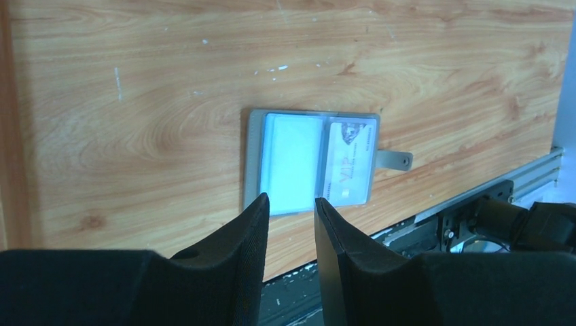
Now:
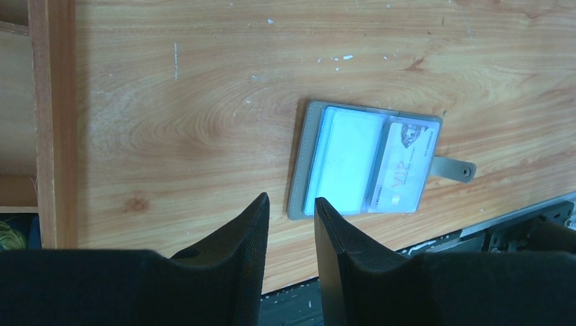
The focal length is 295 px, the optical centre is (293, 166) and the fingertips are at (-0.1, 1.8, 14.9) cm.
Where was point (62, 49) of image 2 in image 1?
[1, 82]
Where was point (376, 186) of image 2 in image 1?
[325, 182]
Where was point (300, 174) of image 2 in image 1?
[250, 177]
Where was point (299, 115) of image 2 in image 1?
[243, 124]
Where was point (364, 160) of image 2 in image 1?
[310, 159]
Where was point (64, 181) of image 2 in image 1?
[14, 205]
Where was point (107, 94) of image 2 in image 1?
[52, 119]
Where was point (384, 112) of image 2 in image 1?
[324, 114]
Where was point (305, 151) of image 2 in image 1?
[252, 156]
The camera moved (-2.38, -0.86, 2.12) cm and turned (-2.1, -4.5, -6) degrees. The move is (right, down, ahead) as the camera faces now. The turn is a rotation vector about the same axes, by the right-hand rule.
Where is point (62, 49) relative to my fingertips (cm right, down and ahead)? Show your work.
Same point in image 1: (1, 82)
Lens distortion: small
Corrected for the turn = (1, 82) rotated by (2.1, 4.5, 6) degrees = (50, 49)
Disparity in x = 50 - 62 = -12 px
Pixels from centre = 50 - 293 = -243 px
Depth = (focal length * move right - pixels from centre * move ahead) / disparity = (295 * (-2.38) - (-243) * 2.12) / (-12) = (-702.1 - (-515.16)) / (-12) = -186.94 / (-12) = 15.6 cm
Right of the camera: about -12.4 cm
Down from the camera: about -6.3 cm
From the fingertips = (right, down, depth) - fingertips = (-12.4, -6.3, 15.6) - (-0.1, 1.8, 14.9) = (-12.3, -8.1, 0.7) cm
Between the fingers? no
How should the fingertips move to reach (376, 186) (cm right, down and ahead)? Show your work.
Same point in image 1: (325, 182)
Lens distortion: small
Corrected for the turn = (325, 182) rotated by (2.1, 4.5, 6) degrees = (347, 176)
Disparity in x = 347 - 376 = -29 px
Pixels from centre = 347 - 293 = 54 px
Depth = (focal length * move right - pixels from centre * move ahead) / disparity = (295 * (-2.38) - 54 * 2.12) / (-29) = (-702.1 - 114.48) / (-29) = -816.58 / (-29) = 28.2 cm
Right of the camera = (x - centre x) * depth / focal length = (376 - 293) * 28.2 / 295 = 7.9 cm
Down from the camera = (y - centre y) * depth / focal length = (186 - 166) * 28.2 / 295 = 1.9 cm
From the fingertips = (right, down, depth) - fingertips = (7.9, 1.9, 28.2) - (-0.1, 1.8, 14.9) = (8.0, 0.1, 13.3) cm
Between the fingers? no
